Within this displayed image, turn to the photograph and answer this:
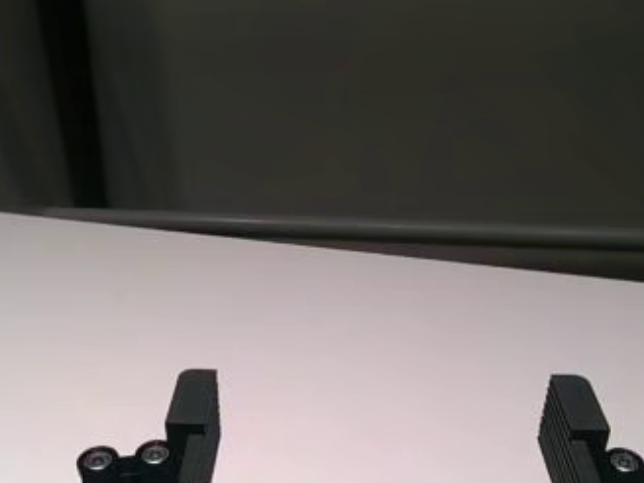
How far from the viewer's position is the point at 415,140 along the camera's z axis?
0.93m

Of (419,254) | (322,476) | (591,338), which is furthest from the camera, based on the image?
(419,254)

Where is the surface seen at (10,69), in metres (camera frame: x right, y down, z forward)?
(-0.350, -0.192, 0.888)

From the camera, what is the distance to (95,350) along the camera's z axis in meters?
0.39

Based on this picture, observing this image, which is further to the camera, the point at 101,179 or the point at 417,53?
the point at 101,179

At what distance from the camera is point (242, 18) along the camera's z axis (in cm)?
88.8

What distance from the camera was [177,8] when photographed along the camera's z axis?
0.89 m

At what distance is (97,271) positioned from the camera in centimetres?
46.0

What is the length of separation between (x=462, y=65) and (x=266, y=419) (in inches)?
25.21

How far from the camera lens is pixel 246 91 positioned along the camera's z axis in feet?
3.04

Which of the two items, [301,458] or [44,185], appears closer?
[301,458]

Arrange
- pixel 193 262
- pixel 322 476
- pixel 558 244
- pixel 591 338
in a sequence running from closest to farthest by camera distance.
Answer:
pixel 322 476 < pixel 591 338 < pixel 193 262 < pixel 558 244

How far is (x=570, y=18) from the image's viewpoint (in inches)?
33.45

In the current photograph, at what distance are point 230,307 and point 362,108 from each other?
543mm

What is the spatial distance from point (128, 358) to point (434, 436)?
0.16 metres

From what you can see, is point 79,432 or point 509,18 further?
point 509,18

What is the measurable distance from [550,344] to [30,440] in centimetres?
24.9

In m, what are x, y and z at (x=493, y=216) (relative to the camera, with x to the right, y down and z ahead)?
(0.214, -0.029, 0.965)

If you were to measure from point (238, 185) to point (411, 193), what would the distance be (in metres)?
0.22

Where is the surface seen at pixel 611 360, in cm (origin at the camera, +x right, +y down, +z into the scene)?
(14.1, 5.8, 37.2)

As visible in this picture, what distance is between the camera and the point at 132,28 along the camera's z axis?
0.92 metres

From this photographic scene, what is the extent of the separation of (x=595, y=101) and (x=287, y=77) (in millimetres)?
353

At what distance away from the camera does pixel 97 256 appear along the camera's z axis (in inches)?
18.72
